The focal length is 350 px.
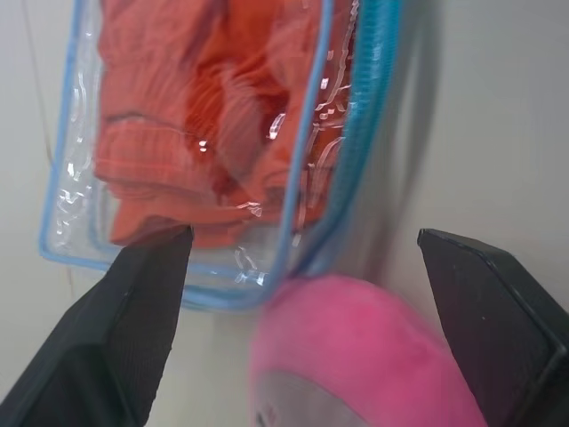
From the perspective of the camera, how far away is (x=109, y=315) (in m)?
0.059

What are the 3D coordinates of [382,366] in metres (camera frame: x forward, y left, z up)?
(0.104, -0.029, -0.045)

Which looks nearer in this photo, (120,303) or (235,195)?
(120,303)

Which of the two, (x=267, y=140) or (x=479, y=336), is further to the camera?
(x=267, y=140)

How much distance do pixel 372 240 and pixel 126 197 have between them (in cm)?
10.9

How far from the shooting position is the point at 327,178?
4.90 inches

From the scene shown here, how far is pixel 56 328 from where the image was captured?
6.1 cm

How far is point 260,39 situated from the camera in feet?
0.425

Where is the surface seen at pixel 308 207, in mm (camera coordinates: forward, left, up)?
(128, -9, 3)

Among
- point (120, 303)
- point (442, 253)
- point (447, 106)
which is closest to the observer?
point (120, 303)

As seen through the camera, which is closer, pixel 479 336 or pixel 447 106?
pixel 479 336

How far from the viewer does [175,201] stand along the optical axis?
0.149 meters

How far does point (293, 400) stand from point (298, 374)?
0.033 ft

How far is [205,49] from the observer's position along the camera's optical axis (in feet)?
0.444

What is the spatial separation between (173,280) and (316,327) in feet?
0.175

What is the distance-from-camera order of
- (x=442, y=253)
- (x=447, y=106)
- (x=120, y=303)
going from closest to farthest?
(x=120, y=303), (x=442, y=253), (x=447, y=106)

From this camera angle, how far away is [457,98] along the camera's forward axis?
12.3cm

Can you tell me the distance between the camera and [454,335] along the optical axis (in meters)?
0.082

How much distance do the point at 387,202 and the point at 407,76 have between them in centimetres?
4.9

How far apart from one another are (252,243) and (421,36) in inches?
4.02

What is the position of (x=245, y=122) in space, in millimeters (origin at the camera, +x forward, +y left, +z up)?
(132, 15, 35)

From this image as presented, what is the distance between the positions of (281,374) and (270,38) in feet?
0.397

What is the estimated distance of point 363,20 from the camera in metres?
0.115
